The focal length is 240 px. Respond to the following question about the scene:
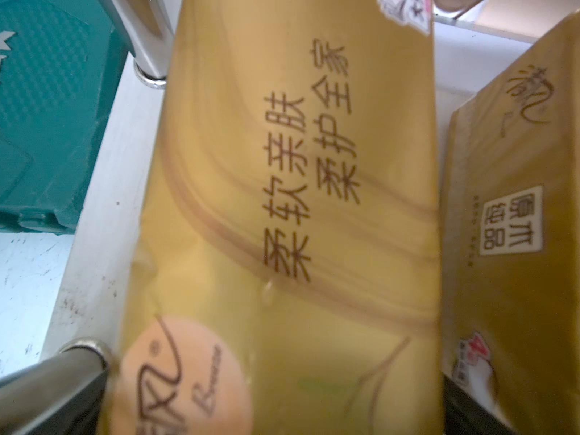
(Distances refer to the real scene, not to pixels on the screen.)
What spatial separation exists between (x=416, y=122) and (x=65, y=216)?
166 millimetres

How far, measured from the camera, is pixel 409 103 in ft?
0.214

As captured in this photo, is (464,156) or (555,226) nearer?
(555,226)

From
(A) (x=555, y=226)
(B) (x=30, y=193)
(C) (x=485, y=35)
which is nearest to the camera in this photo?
(A) (x=555, y=226)

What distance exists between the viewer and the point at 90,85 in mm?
135

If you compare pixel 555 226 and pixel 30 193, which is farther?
pixel 30 193

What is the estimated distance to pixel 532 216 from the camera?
9.6 cm

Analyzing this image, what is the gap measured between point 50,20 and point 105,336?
181mm

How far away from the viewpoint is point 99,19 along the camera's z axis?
0.472ft

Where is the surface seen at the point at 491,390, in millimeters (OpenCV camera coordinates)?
(70, 57, 91)

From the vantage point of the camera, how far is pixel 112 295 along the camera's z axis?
0.370 feet

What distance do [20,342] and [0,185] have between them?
0.353 feet

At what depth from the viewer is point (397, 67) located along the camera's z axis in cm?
6.6

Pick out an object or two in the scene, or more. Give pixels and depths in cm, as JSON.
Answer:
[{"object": "chrome leg", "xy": [20, 388], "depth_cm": 7.1}]

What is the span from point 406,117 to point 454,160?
0.325ft

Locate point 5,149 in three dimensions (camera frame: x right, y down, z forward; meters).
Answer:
(-0.156, -0.035, 0.122)

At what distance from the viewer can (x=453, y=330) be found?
11.4cm

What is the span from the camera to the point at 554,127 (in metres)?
0.095
